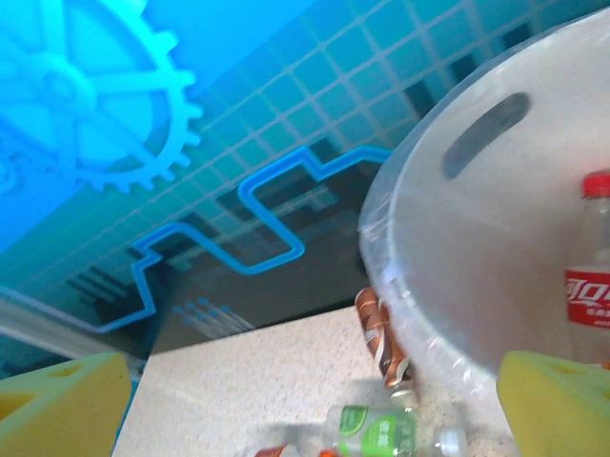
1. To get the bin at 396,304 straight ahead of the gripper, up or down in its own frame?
down
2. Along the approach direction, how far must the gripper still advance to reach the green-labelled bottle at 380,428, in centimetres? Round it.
21 cm
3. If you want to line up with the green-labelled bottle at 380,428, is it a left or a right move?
right
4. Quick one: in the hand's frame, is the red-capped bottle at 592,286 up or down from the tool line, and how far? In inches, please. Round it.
down by 4 in
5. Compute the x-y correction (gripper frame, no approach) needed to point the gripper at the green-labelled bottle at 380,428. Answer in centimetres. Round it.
right by 8 cm, then down by 31 cm
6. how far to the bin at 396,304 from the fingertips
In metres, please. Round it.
0.13 m
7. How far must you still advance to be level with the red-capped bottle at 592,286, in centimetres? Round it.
18 cm
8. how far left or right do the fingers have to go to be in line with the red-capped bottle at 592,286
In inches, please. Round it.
right by 9 in
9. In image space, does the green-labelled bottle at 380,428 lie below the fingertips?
yes
